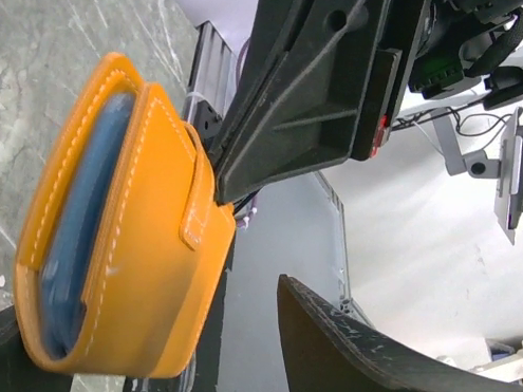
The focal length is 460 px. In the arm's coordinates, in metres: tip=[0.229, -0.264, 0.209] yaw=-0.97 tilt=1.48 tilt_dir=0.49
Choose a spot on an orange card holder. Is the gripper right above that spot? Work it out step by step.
Orange card holder: pixel (127, 232)
Spot straight below the gripper: (180, 283)
Error right in the image ≈ -0.039 m
Error up in the image ≈ -0.006 m (measured in the arm's xy plane; from this camera angle, the point appears above the landing spot)
Image right, in the arm's axes = (cos(yaw), sin(yaw)) = (cos(-0.97), sin(-0.97)) = (0.565, -0.825)
Image up, in the arm's axes = (-sin(yaw), cos(yaw)) = (0.825, 0.565)
Move = error right × image right + error up × image up = -0.039 × (0.565, -0.825) + (-0.006) × (0.825, 0.565) = (-0.027, 0.029) m
Goal = tip + move = (0.229, -0.264) + (-0.027, 0.029) = (0.202, -0.235) m
Length of the move = √((-0.027)² + 0.029²) = 0.040 m
Lined up (within 0.02 m)? 0.040 ≥ 0.02, so no
